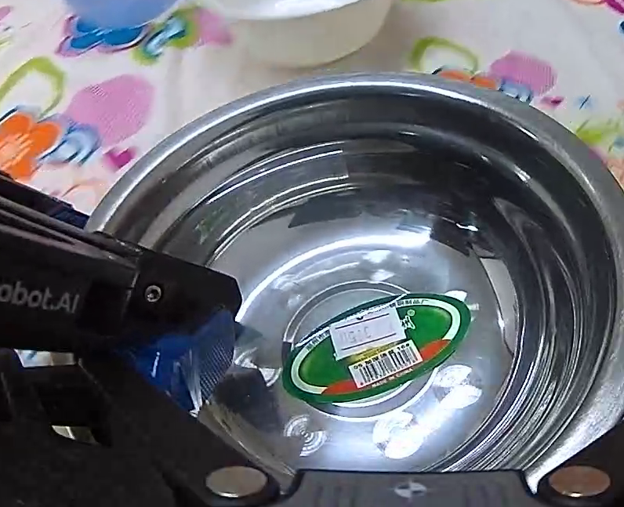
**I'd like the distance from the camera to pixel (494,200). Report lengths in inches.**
5.8

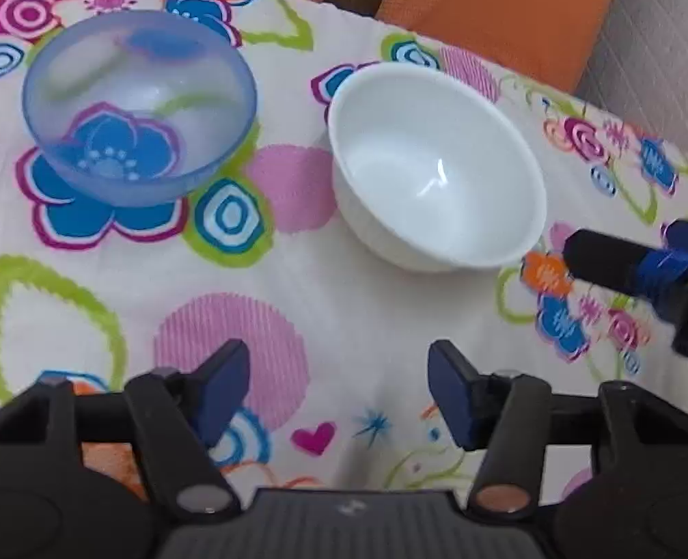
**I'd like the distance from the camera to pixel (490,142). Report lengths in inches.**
10.4

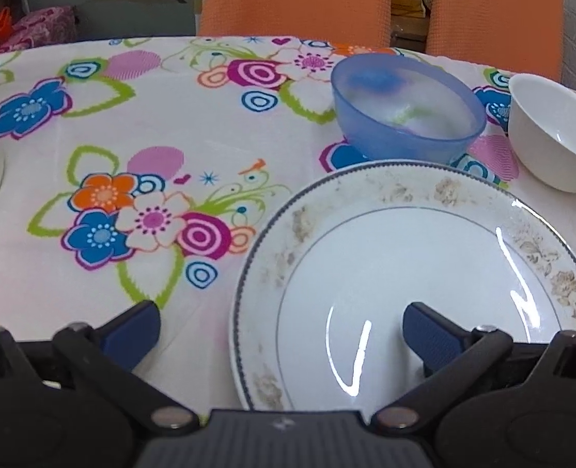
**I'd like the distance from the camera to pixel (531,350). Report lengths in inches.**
3.4

